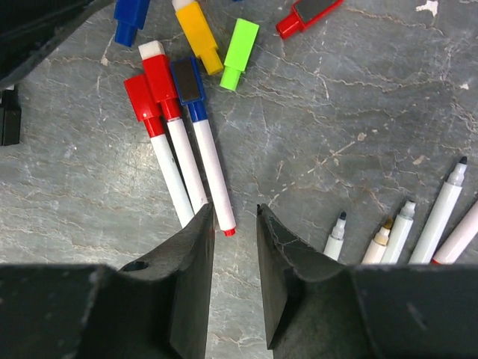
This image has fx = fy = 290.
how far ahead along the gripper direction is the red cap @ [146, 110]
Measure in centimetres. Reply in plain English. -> The gripper's remaining advance to be level with the red cap @ [146, 110] is 5.0 centimetres.
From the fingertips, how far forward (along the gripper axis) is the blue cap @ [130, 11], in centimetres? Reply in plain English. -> Only counting the approach direction, the blue cap @ [130, 11] is forward of the fingertip plane by 8.1 centimetres.
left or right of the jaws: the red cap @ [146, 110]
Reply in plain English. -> Relative to the gripper, the red cap @ [146, 110] is on the left.
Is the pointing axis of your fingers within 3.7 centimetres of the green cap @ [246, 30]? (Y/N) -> N
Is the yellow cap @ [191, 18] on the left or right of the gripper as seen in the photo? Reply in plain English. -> Horizontally, the yellow cap @ [191, 18] is offset from the gripper to the left.
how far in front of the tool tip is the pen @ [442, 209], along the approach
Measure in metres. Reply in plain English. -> For the fingertips to be even with the pen @ [442, 209], the arm must advance 0.010 metres.
